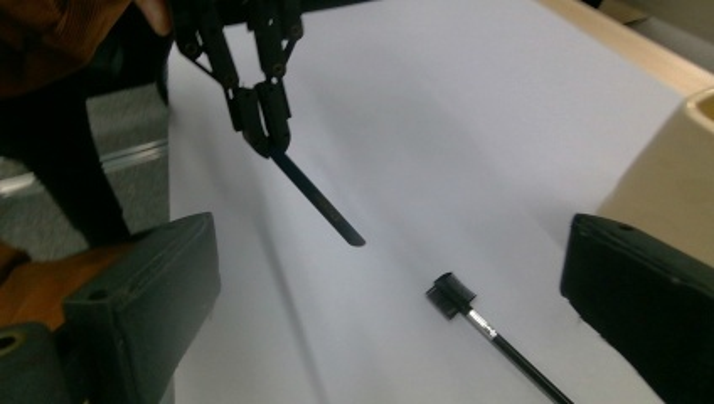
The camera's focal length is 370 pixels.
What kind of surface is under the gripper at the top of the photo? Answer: A plain white tabletop or sheet
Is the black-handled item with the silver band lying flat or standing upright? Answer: Lying flat
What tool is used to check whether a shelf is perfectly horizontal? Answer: A spirit level
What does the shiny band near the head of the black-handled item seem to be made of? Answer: It seems to be made of metal.
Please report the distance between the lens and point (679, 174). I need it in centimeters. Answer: 19.3 centimeters
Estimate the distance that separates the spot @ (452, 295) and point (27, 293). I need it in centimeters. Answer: 33.2 centimeters
